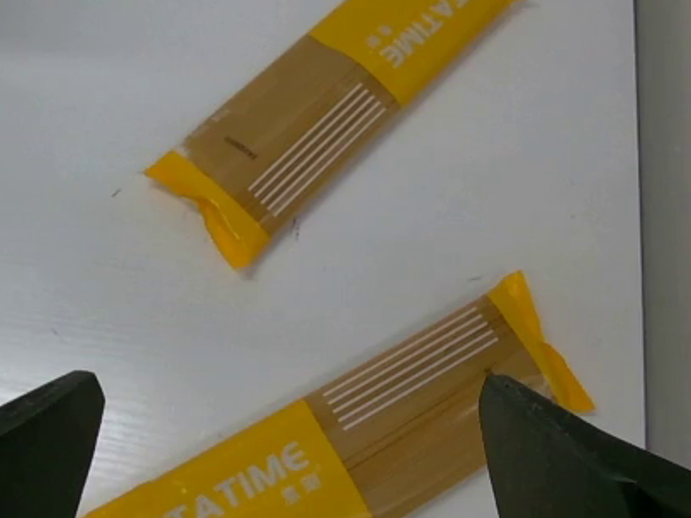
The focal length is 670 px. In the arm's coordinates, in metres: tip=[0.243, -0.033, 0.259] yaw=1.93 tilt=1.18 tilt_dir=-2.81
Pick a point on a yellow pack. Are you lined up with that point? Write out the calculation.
Yellow pack: pixel (252, 167)
Going straight down, the gripper lands at: (275, 465)
Offset right in the image ~ -0.020 m
Offset up in the image ~ 0.180 m
Image right, in the arm's axes = (cos(yaw), sin(yaw)) = (cos(1.93), sin(1.93)) = (-0.352, 0.936)
Image up, in the arm's axes = (-sin(yaw), cos(yaw)) = (-0.936, -0.352)
Move = offset right * image right + offset up * image up = -0.020 * (-0.352, 0.936) + 0.180 * (-0.936, -0.352) = (-0.161, -0.082) m
Goal = tip + move = (0.243, -0.033) + (-0.161, -0.082) = (0.082, -0.115) m
Length of the move = sqrt((-0.161)**2 + (-0.082)**2) = 0.181 m
Lined up (within 0.02 m)? 0.181 >= 0.02, so no
